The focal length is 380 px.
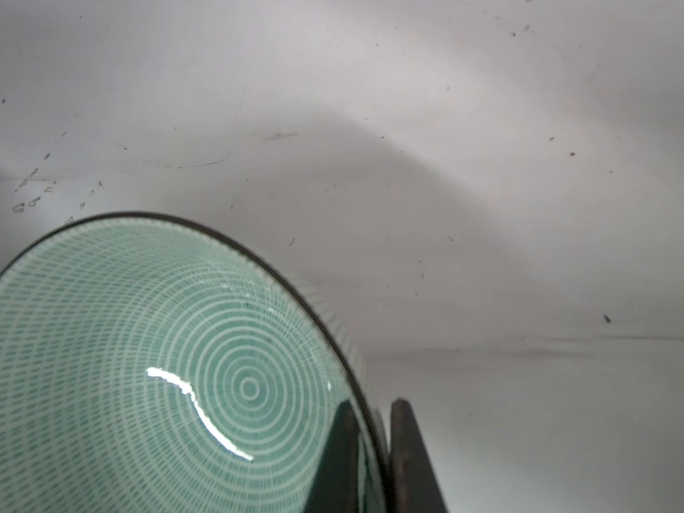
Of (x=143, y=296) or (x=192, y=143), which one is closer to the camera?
(x=143, y=296)

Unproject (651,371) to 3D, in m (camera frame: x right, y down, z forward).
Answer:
(0.103, 0.035, 0.122)

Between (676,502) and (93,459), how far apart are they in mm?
184

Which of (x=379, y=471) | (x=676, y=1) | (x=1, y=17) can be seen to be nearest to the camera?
(x=379, y=471)

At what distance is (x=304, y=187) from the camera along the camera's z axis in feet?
0.475

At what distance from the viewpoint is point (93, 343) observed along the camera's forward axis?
127 mm

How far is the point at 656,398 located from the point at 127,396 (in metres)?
0.173

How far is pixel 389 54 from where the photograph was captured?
0.137 metres

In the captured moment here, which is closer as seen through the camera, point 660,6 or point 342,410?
point 342,410

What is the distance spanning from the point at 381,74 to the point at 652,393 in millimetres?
139

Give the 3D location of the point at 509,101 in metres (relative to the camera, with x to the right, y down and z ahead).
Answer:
(0.062, -0.053, 0.128)

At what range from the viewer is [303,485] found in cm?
12.9

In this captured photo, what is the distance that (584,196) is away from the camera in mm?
124

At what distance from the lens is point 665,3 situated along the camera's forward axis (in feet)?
0.383

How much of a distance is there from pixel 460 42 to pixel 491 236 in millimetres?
69

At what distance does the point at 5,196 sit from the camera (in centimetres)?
17.3

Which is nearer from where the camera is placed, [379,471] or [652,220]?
[379,471]

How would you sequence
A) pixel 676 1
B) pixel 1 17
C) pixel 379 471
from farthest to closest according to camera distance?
pixel 1 17 > pixel 676 1 > pixel 379 471

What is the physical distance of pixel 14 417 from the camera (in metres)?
0.119

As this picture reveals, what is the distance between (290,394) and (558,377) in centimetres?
9.0

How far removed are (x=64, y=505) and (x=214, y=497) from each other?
4.1cm

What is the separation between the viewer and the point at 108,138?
0.163 meters

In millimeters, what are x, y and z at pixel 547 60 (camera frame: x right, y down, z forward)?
(75, -67, 125)
